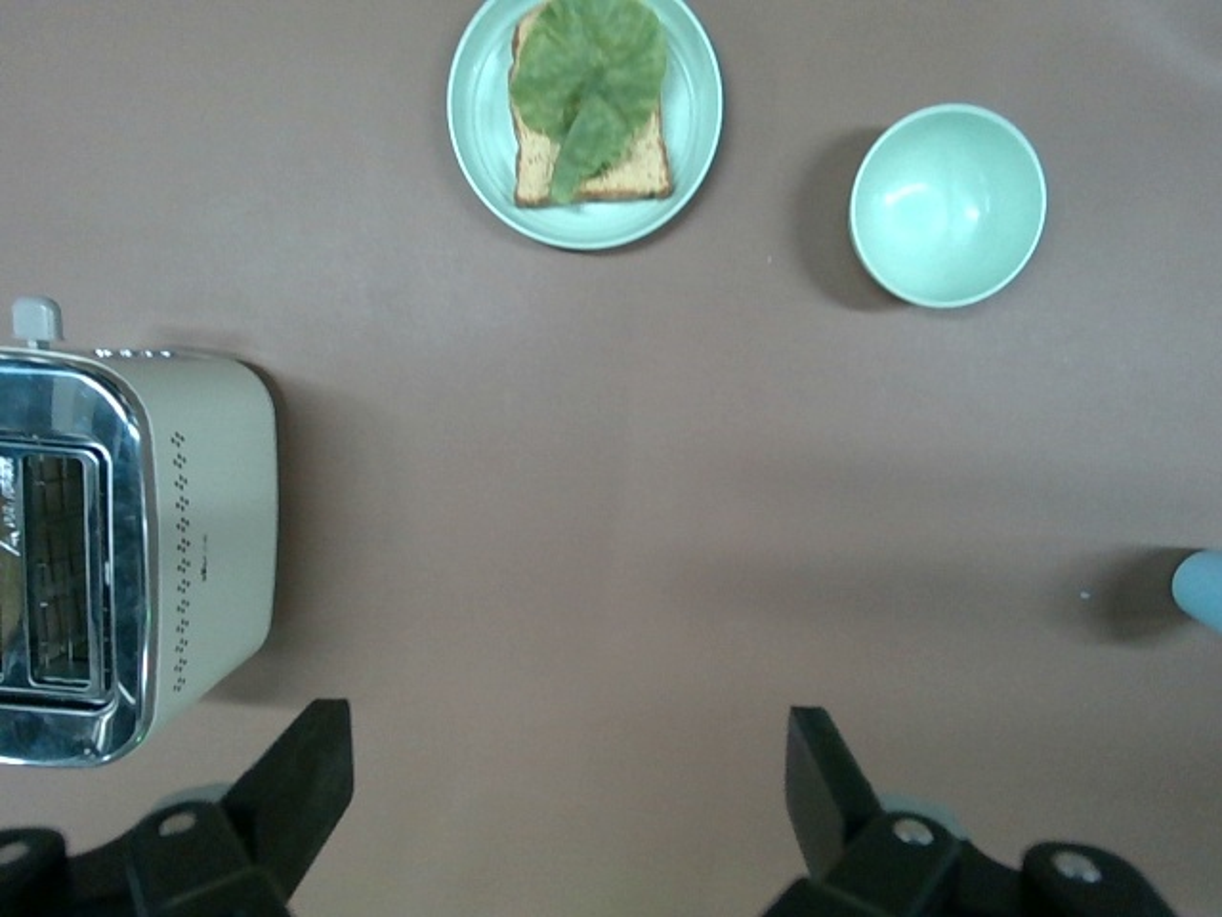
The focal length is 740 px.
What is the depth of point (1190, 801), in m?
0.629
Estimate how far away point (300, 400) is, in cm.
58.9
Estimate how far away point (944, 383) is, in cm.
58.0
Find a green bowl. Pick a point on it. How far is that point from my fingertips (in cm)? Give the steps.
Where the fingertips would meet: pixel (570, 746), depth ≈ 16.4 cm
Green bowl: pixel (948, 205), depth ≈ 54.8 cm
Ahead = object depth - fingertip depth = 54.8 - 16.4 = 38.4 cm
Right of the fingertips ≈ 25.7 cm
Down from the fingertips ≈ -25.7 cm
Distance = sqrt(ahead^2 + right^2 + down^2) = sqrt(38.4^2 + 25.7^2 + (-25.7)^2) = 52.9 cm
